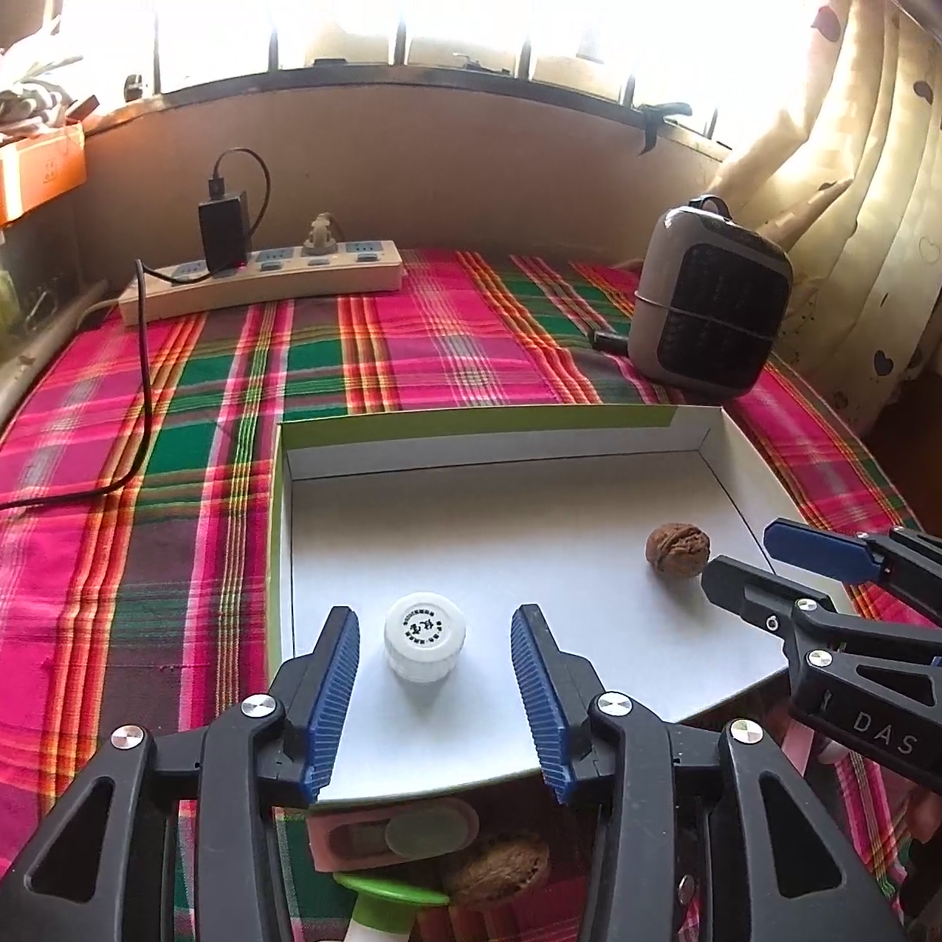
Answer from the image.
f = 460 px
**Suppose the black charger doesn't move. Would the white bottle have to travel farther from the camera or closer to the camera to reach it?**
farther

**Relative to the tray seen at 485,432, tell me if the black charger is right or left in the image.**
left

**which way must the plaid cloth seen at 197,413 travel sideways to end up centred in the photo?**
right

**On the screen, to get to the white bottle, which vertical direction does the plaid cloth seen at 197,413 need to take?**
down

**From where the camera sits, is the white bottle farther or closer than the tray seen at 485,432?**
closer

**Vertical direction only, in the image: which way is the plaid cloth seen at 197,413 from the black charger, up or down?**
down

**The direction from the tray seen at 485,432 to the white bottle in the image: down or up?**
down

